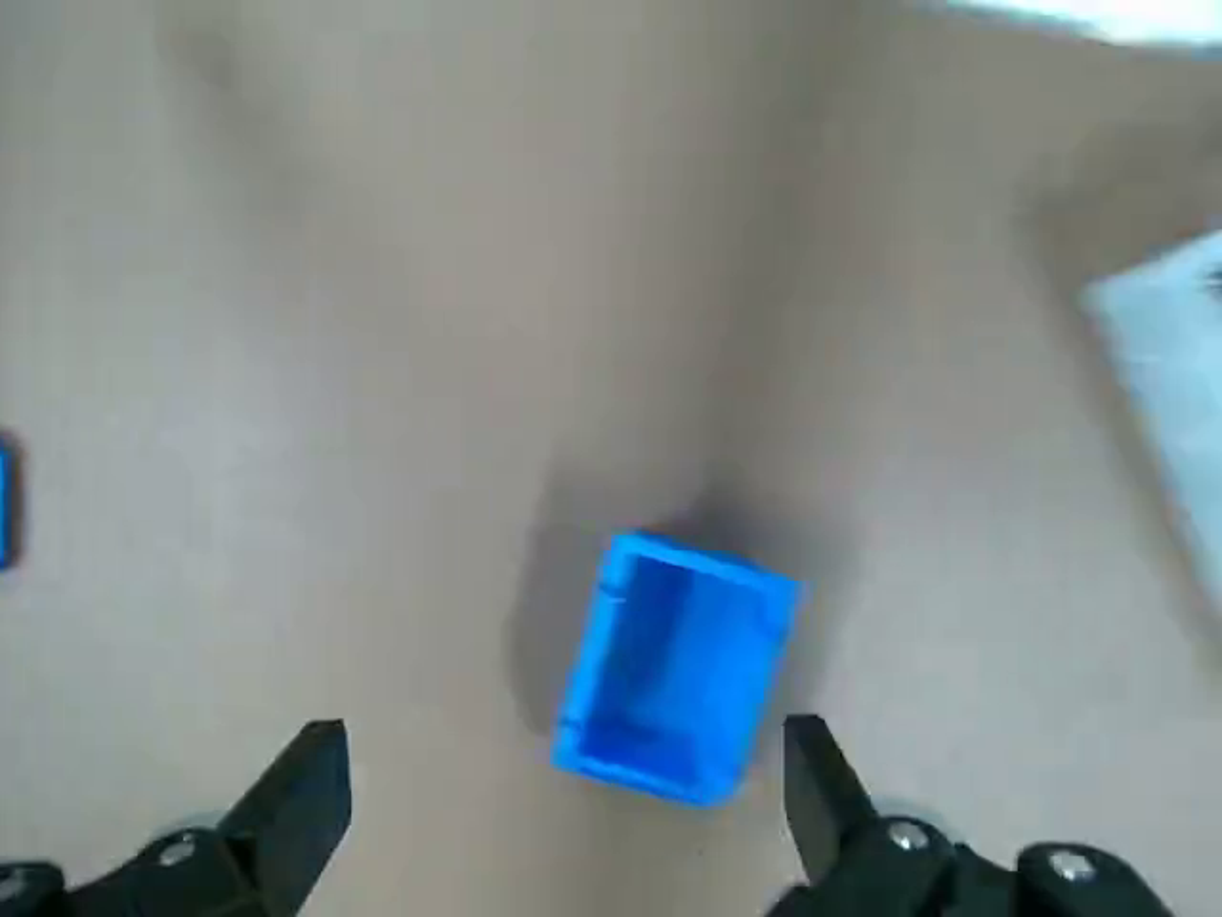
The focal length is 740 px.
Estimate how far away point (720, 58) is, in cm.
48.8
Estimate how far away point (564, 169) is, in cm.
49.8
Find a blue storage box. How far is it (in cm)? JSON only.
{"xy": [673, 677], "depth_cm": 52.6}
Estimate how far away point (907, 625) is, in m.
0.520
